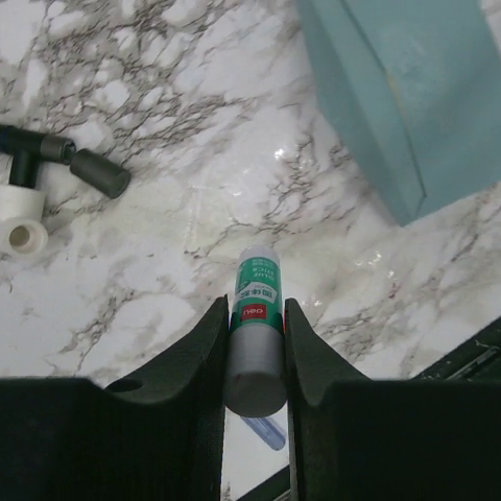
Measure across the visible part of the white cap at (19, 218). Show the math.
Real span: about 5.7 cm
Opposite edges: (19, 187), (19, 257)
Span in pixels = 257 - 187 = 70 px
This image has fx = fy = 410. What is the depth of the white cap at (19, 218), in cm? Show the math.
Distance = focal length * real span / span in pixels = 410 * 5.7 / 70 = 33.4 cm
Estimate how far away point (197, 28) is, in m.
0.327
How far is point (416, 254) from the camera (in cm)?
34.9
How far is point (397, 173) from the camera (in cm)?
33.5
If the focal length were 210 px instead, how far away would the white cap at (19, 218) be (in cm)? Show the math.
Distance = focal length * real span / span in pixels = 210 * 5.7 / 70 = 17.1 cm
